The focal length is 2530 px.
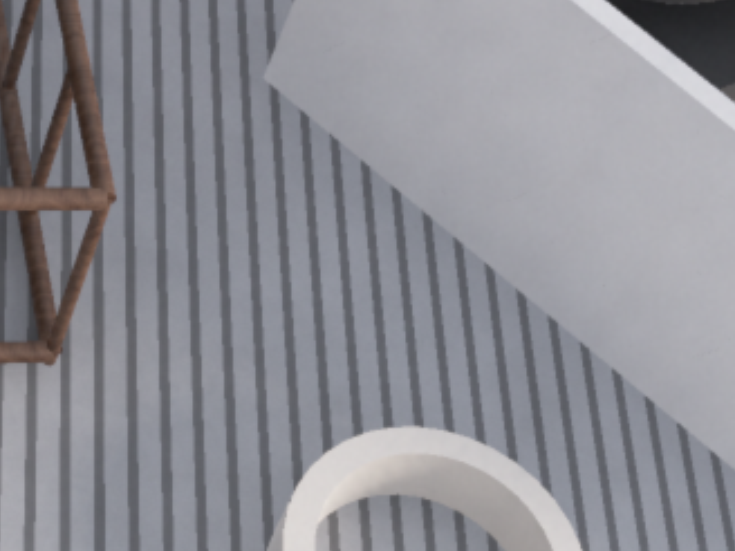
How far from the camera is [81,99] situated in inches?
29.12

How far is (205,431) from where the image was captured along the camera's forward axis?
786 mm

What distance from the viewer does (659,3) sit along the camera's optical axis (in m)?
0.859

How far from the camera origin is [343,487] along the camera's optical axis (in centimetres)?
77.0

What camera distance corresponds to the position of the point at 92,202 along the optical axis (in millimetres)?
719

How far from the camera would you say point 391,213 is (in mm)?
861

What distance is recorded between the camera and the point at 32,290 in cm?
79.2

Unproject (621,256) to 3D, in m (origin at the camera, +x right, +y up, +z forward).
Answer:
(0.082, 0.006, 0.818)

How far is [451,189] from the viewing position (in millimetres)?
851

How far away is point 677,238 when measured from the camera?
798mm
